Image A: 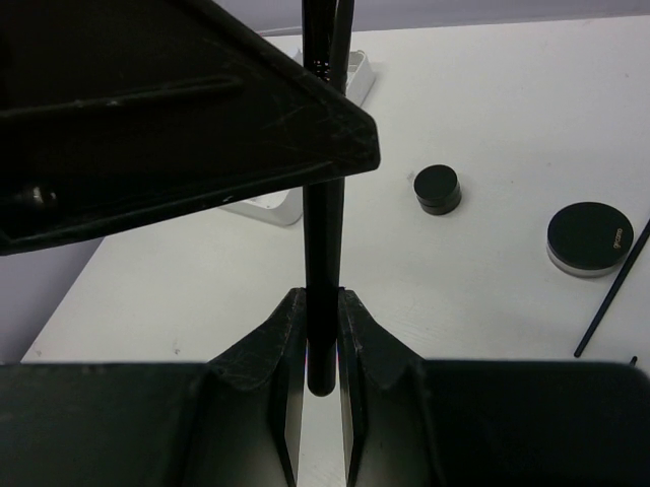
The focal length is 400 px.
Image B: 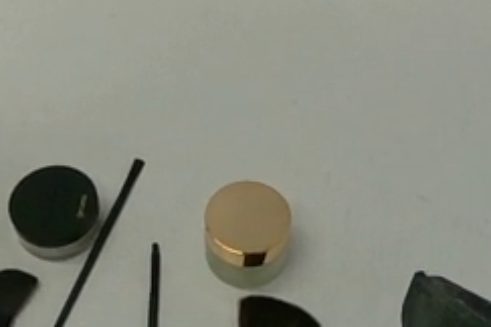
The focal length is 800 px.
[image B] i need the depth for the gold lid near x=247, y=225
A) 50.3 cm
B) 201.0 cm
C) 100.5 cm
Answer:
A) 50.3 cm
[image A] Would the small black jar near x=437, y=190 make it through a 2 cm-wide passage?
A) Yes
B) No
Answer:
B) No
